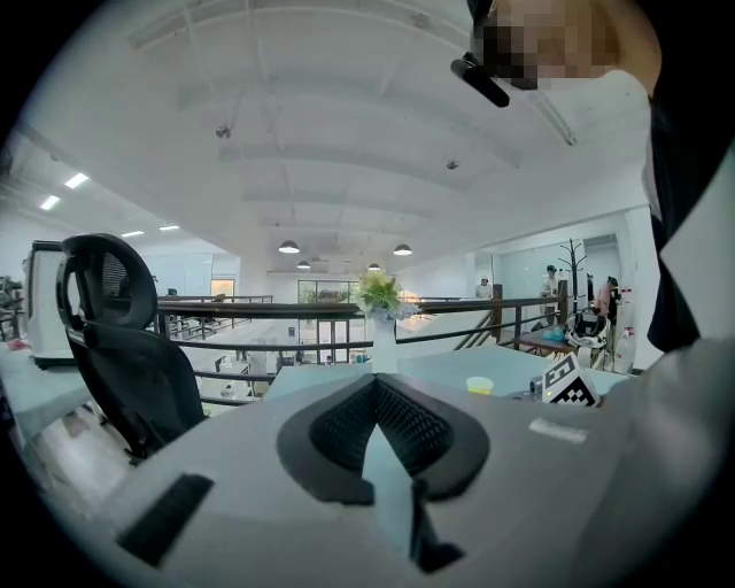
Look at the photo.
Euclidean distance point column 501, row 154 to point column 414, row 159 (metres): 1.68
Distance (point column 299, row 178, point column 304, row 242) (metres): 2.65
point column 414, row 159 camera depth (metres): 2.88
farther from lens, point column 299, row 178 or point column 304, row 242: point column 304, row 242
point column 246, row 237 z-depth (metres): 4.39
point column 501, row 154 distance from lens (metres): 2.25
